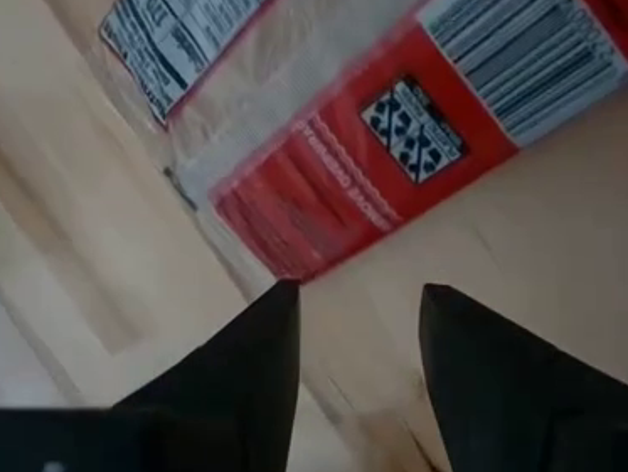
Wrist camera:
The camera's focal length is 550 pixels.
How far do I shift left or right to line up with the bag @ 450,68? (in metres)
right: 0.022 metres
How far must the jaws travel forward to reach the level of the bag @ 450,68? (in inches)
1.7 inches
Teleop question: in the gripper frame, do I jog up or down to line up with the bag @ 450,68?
up
